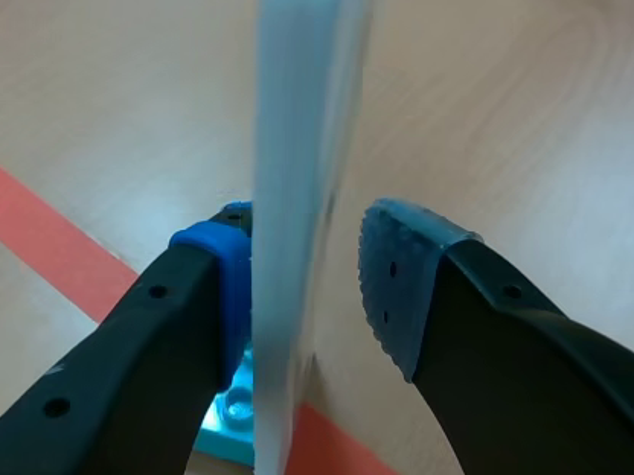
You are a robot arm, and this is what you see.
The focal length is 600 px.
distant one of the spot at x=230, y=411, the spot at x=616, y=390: The spot at x=230, y=411
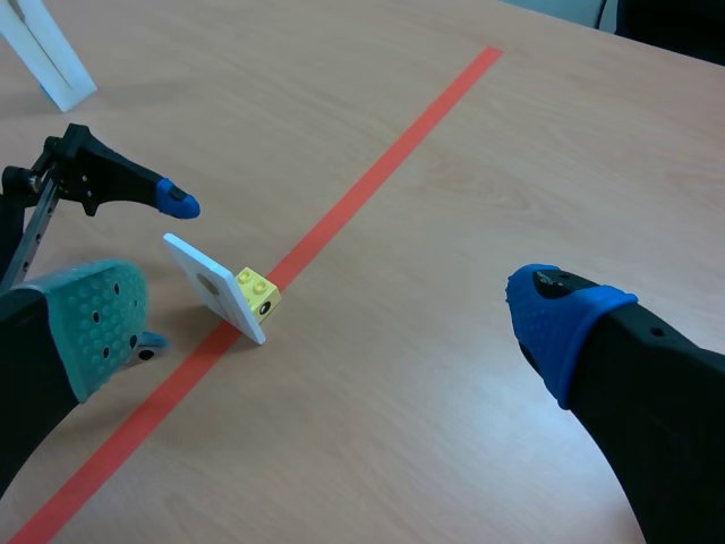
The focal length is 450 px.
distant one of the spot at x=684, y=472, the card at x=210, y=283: The card at x=210, y=283
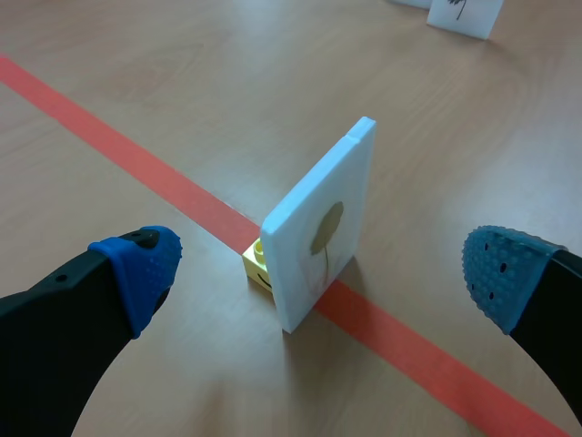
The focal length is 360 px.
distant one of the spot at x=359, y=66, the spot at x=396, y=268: The spot at x=359, y=66
